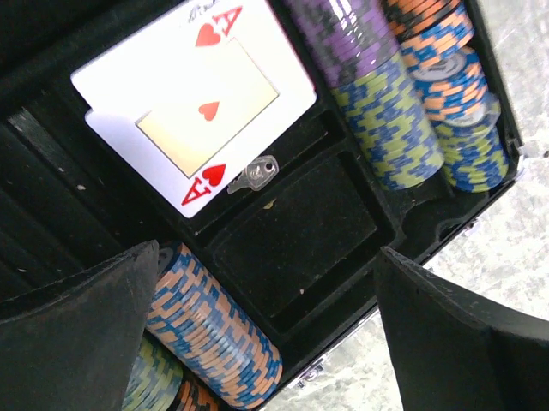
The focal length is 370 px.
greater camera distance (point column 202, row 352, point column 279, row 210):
Point column 279, row 210
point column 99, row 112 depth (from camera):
6.1 in
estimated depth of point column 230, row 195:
7.8 in
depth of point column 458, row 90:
7.7 in
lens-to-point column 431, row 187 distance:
9.4 in
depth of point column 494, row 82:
8.3 in
